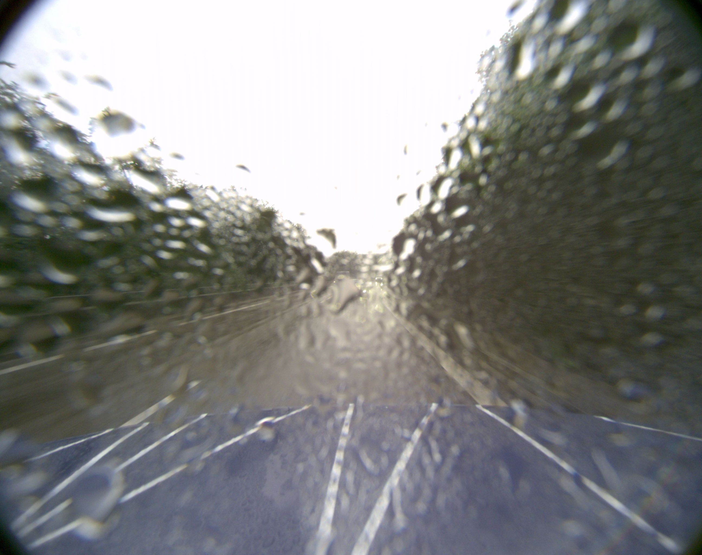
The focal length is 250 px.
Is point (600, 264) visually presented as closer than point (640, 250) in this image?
No

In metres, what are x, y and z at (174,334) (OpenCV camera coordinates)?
(-5.72, 1.73, 7.91)

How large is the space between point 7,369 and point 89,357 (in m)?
1.15

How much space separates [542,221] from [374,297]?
595 inches

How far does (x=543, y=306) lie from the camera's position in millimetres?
4225

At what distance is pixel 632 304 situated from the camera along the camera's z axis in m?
2.87

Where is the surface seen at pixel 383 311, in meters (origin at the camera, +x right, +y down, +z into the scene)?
(1.48, 1.47, 11.77)

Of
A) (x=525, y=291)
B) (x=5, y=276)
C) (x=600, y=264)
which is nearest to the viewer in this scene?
(x=600, y=264)

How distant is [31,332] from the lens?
6134 millimetres

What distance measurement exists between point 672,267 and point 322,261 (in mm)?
64914

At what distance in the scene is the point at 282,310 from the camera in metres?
13.1

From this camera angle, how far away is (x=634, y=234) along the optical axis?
119 inches

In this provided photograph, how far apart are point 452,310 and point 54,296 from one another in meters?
21.9

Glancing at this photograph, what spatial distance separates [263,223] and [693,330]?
43.8 meters

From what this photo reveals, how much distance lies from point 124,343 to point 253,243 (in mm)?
40896

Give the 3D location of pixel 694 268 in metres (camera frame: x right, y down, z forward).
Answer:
(3.31, -0.11, 2.38)

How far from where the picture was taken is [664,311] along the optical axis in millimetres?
2541

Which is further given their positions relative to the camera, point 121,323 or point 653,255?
point 121,323

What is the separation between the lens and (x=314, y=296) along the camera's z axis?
22.9 meters

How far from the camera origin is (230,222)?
38036mm

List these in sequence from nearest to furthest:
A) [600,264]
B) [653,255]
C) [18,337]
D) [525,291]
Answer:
[653,255]
[600,264]
[525,291]
[18,337]

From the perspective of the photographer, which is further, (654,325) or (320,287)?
(320,287)

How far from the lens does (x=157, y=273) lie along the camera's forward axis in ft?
65.4
